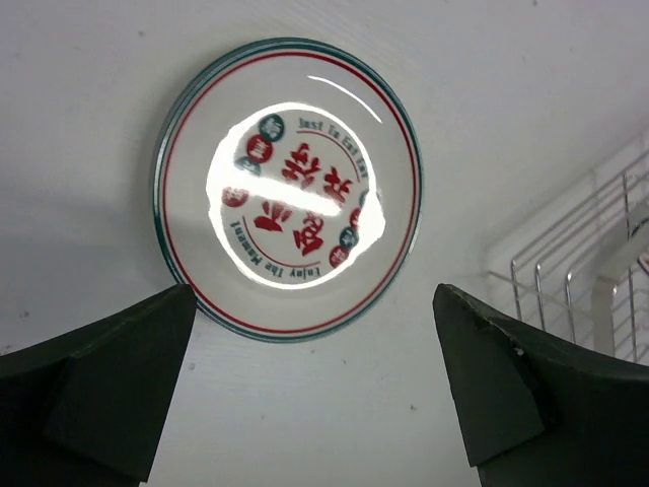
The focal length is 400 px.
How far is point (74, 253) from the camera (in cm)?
20.1
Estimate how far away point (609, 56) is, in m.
0.405
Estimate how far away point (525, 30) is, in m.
0.337
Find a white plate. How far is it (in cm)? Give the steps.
Pixel: (287, 137)
Opposite edges: (287, 39), (287, 340)
Span in pixels = 340 - 39 = 301 px
Actual span ~ 18.1 cm
Depth = focal length * actual span / span in pixels = 400 * 18.1 / 301 = 24.1 cm
